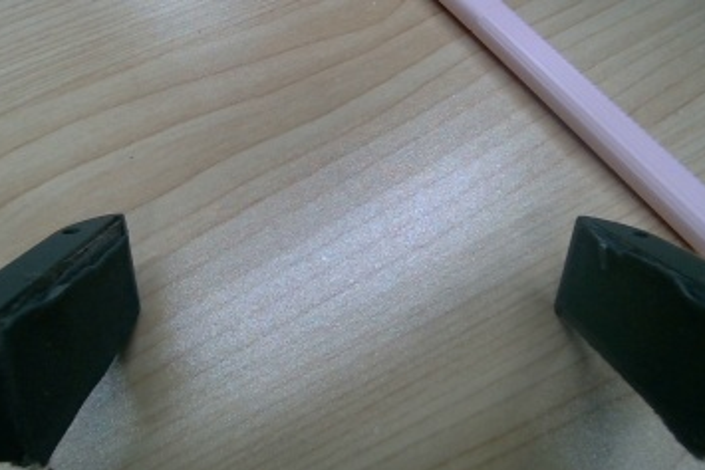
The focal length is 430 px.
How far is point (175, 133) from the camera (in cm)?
11.6
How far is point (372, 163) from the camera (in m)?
0.11
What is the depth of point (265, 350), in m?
0.10
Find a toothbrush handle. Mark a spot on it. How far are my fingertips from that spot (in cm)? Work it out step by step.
Where the fingertips would meet: at (358, 245), depth ≈ 11.2 cm
Toothbrush handle: at (594, 119), depth ≈ 11.4 cm
Ahead = object depth - fingertip depth = 11.4 - 11.2 = 0.2 cm
Right of the fingertips ≈ 6.4 cm
Down from the fingertips ≈ -3.4 cm
Distance = √(ahead² + right² + down²) = √(0.2² + 6.4² + (-3.4)²) = 7.2 cm
